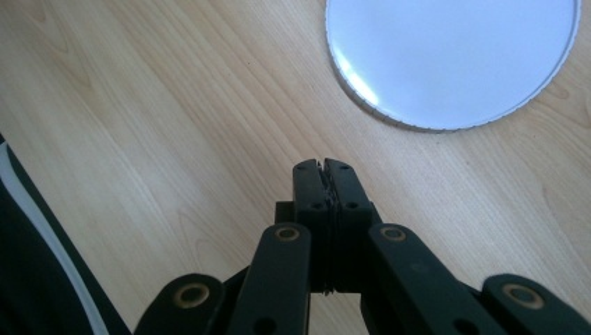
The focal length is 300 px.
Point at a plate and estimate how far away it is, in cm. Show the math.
Pixel: (452, 59)
Edges: (335, 65), (562, 65)
Size in pixels = 562 - 335 = 227 px
Physical size ~ 15.2 cm
Depth = focal length * physical size / size in pixels = 300 * 15.2 / 227 = 20.1 cm
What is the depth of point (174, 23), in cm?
25.8
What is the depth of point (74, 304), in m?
0.339
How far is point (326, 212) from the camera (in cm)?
8.1
